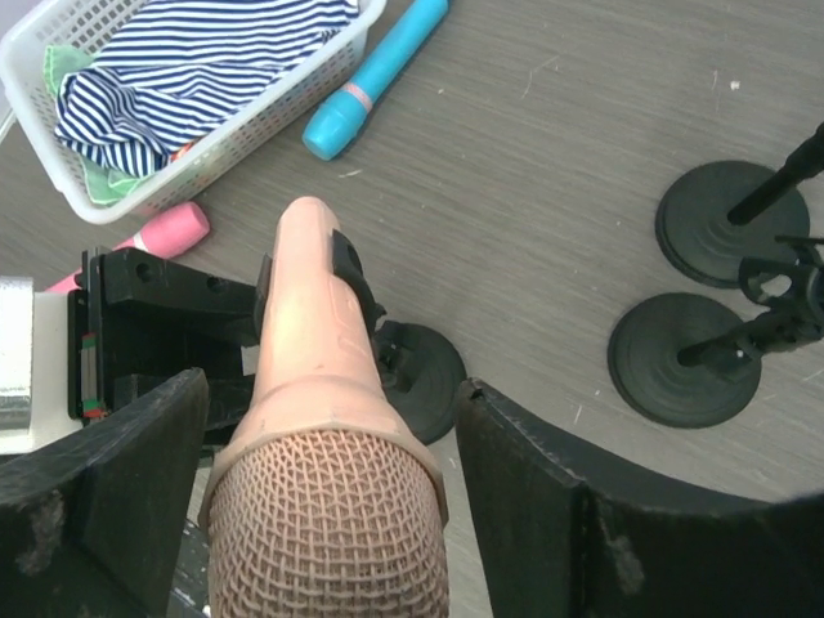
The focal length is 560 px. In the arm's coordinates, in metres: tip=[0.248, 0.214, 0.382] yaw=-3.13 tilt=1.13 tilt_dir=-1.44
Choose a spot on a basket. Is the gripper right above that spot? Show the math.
Basket: at (231, 142)
Going straight down, the gripper lands at: (427, 433)
Gap right in the image: about -0.168 m
Gap up in the image: about 0.267 m
Image right, in the arm's axes = (cos(yaw), sin(yaw)) = (cos(-3.13), sin(-3.13)) = (-1.000, -0.012)
Image up, in the arm's axes = (-sin(yaw), cos(yaw)) = (0.012, -1.000)
Move = gap right * image right + gap up * image up = -0.168 * (-1.000, -0.012) + 0.267 * (0.012, -1.000) = (0.171, -0.265) m
Goal = tip + move = (0.248, 0.214) + (0.171, -0.265) = (0.419, -0.051) m
Distance to move = sqrt(0.171^2 + (-0.265)^2) = 0.315 m
Lined up (within 0.02 m)? 0.315 >= 0.02, so no
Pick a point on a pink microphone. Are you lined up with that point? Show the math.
Pink microphone: at (177, 228)
Going straight down, the gripper lands at: (427, 433)
Gap right in the image: about -0.235 m
Gap up in the image: about 0.198 m
Image right, in the arm's axes = (cos(yaw), sin(yaw)) = (cos(-3.13), sin(-3.13)) = (-1.000, -0.012)
Image up, in the arm's axes = (-sin(yaw), cos(yaw)) = (0.012, -1.000)
Move = gap right * image right + gap up * image up = -0.235 * (-1.000, -0.012) + 0.198 * (0.012, -1.000) = (0.237, -0.195) m
Goal = tip + move = (0.248, 0.214) + (0.237, -0.195) = (0.485, 0.019) m
Distance to move = sqrt(0.237^2 + (-0.195)^2) = 0.307 m
Lined up (within 0.02 m)? 0.307 >= 0.02, so no
